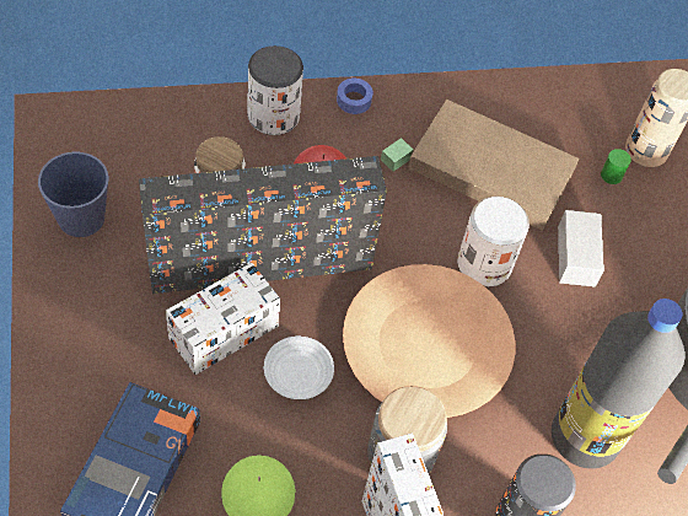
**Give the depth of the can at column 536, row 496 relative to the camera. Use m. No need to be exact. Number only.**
1.2

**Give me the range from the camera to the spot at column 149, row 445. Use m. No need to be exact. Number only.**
1.3

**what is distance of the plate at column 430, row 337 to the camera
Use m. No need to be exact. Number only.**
1.5

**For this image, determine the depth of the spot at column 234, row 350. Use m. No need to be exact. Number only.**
1.4

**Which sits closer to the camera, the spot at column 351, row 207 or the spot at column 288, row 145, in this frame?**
spot at column 351, row 207

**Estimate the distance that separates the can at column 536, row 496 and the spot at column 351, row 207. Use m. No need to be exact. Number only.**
0.4

